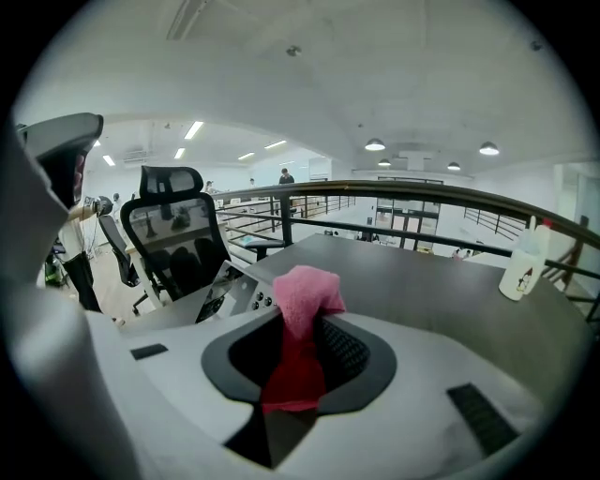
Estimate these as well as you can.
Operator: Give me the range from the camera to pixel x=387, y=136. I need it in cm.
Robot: 386.9 centimeters
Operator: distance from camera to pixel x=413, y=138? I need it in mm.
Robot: 3538 millimeters
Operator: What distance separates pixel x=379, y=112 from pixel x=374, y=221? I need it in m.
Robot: 5.407 meters
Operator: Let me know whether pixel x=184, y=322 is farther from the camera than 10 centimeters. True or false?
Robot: true
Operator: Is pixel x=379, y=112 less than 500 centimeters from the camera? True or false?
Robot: true
